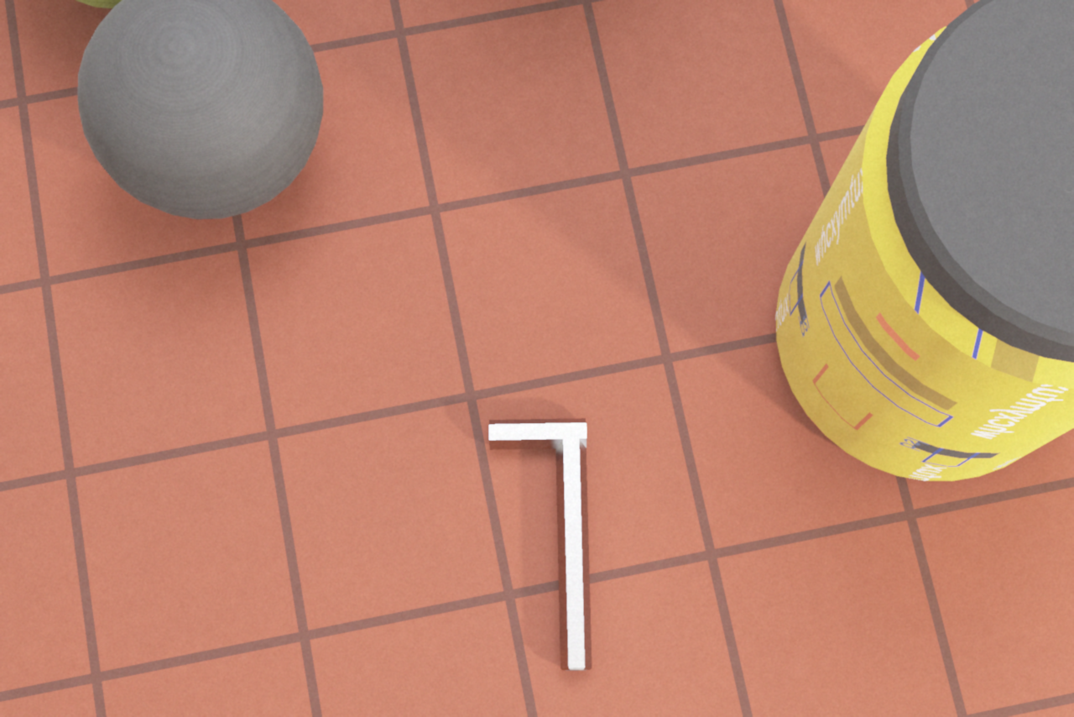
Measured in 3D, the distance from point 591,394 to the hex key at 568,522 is 39 millimeters.
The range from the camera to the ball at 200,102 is 397 millimeters.
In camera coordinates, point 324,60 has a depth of 468 millimeters.
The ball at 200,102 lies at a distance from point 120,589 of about 137 millimeters.
